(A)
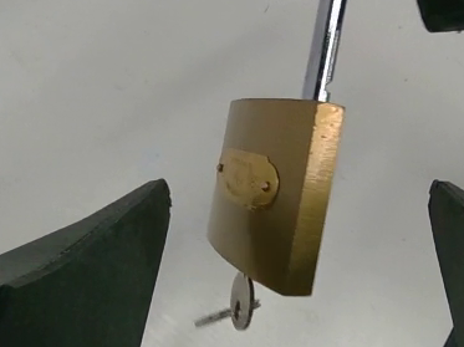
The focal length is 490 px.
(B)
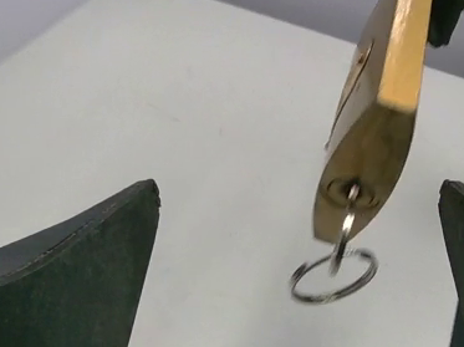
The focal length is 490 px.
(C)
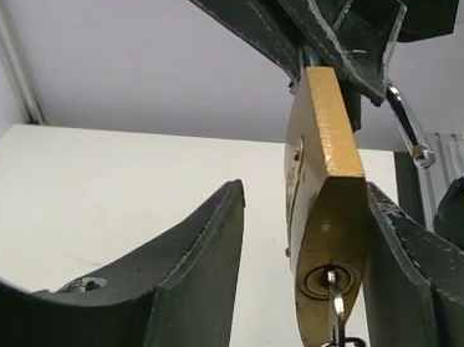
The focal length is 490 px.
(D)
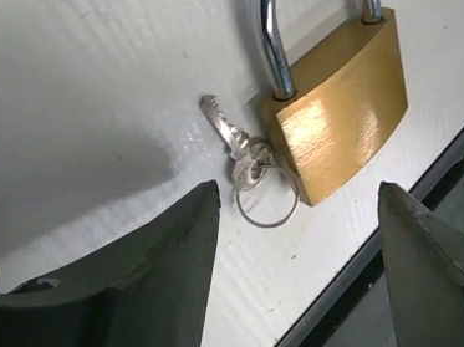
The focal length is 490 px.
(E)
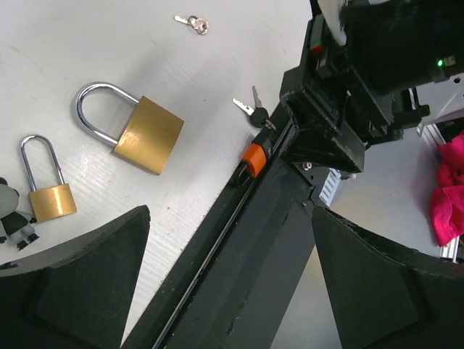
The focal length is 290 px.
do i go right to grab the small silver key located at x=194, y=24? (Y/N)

N

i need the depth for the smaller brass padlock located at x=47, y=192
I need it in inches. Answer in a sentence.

As far as I can tell, the smaller brass padlock located at x=47, y=192 is 9.0 inches from the camera.

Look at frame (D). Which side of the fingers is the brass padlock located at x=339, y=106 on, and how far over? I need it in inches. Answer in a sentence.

The TCP must translate sideways to align with the brass padlock located at x=339, y=106, by 0.6 inches right.

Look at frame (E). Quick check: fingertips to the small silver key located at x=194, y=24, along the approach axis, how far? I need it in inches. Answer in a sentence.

The approach depth from the fingertips to the small silver key located at x=194, y=24 is about 10.9 inches.

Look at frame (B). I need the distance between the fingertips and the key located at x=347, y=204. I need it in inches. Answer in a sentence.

The key located at x=347, y=204 sits 1.1 inches from the gripper's fingertips.

